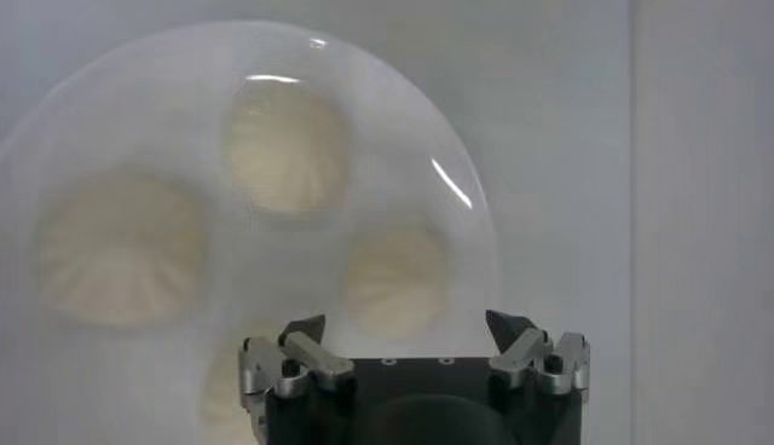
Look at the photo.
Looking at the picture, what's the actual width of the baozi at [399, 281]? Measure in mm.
Looks like 77 millimeters.

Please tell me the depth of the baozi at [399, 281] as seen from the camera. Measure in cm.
30 centimeters, roughly.

